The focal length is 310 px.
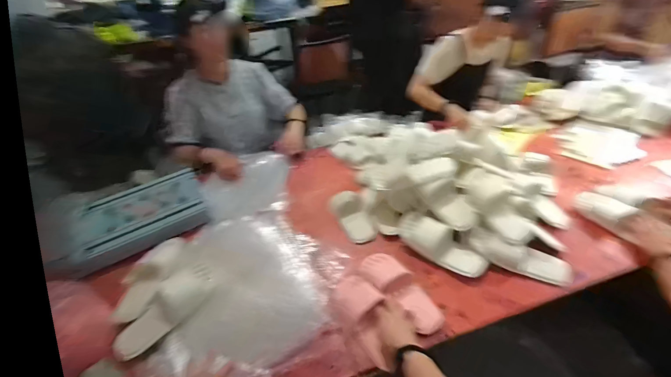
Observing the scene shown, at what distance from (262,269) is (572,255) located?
787 millimetres

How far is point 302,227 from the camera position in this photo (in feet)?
3.078

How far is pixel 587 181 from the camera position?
3.334 feet

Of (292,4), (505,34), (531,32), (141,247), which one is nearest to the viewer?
(141,247)

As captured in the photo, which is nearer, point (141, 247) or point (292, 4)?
point (141, 247)

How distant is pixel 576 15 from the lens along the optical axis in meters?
1.690

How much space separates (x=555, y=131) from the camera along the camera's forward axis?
1176 mm

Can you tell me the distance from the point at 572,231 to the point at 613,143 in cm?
46.3

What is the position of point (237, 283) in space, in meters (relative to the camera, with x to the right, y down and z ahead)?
(-0.245, 0.240, 0.776)

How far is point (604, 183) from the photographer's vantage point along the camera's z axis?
98.1cm

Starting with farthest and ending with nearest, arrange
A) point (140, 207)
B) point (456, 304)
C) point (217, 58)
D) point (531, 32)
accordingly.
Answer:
point (531, 32) → point (217, 58) → point (140, 207) → point (456, 304)

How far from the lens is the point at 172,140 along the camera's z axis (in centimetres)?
123.7

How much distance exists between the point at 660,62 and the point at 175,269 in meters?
2.162

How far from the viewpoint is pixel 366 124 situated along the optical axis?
137.6 cm

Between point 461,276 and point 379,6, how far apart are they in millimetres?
1594

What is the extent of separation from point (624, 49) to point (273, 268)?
85.65 inches

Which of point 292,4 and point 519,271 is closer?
point 519,271

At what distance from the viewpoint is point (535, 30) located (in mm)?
1752

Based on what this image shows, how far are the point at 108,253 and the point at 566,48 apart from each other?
2.393m

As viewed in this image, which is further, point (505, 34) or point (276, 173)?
point (505, 34)

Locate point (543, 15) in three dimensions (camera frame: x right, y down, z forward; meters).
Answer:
(1.155, -0.961, 1.714)

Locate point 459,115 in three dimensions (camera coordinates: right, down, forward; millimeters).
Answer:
(529, -311, 1314)

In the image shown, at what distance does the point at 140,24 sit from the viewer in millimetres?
2158
